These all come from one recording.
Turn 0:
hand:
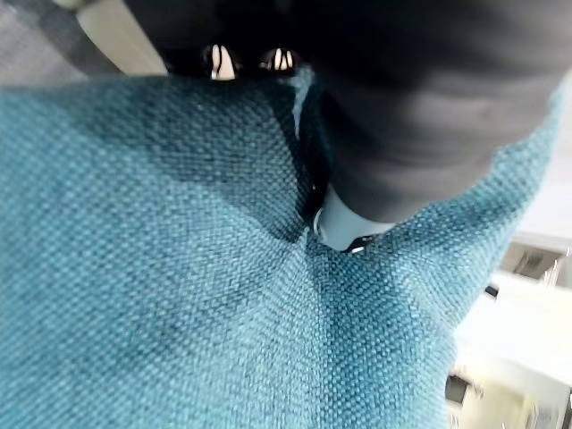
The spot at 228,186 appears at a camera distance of 8.1 centimetres.
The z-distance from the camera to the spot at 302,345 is 9.5 centimetres.
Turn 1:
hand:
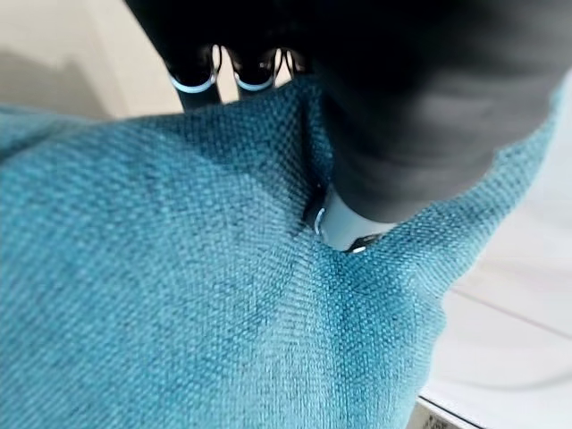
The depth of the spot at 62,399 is 7.2 centimetres.
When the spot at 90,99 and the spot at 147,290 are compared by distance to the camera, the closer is the spot at 147,290.
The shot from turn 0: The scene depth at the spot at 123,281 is 7.2 centimetres.
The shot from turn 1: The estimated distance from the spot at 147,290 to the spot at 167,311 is 0.8 centimetres.
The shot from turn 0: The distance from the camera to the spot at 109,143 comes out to 6.9 centimetres.
